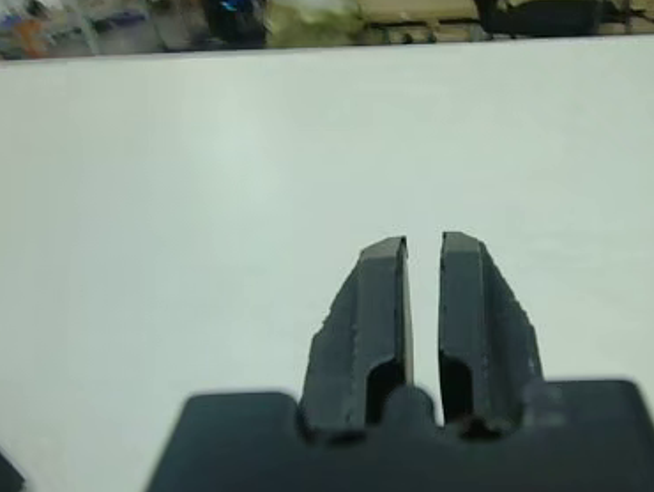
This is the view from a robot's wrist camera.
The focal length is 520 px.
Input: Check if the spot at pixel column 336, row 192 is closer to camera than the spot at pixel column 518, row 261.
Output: no
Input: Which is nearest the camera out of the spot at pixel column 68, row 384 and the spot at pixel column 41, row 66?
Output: spot at pixel column 68, row 384
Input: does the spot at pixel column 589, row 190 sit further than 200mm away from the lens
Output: yes
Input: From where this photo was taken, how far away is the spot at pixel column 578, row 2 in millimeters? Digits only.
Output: 2016
